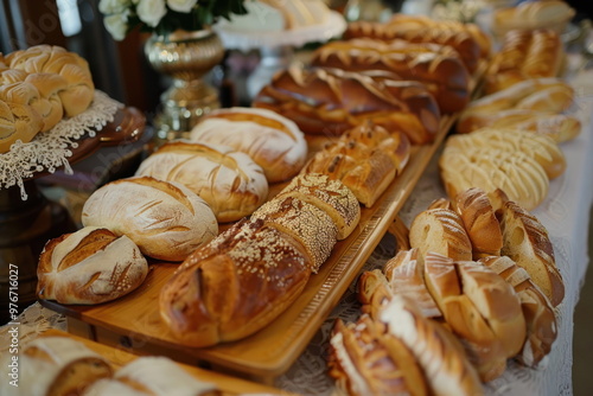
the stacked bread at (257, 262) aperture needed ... 0.12 m
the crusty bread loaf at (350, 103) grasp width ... 0.11 m
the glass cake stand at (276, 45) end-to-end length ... 0.27 m
